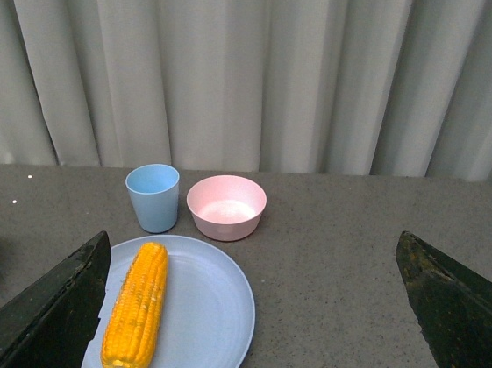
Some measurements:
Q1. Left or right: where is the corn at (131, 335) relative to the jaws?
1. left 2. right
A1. 1.

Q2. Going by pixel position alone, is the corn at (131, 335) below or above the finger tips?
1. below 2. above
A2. 1.

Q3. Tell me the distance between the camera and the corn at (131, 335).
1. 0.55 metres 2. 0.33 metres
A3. 2.

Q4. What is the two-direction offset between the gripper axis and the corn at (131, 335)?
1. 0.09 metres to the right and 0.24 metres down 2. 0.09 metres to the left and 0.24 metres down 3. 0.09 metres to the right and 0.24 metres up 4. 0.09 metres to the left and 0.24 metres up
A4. 2.

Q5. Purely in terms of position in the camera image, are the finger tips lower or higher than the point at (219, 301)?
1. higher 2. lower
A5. 1.

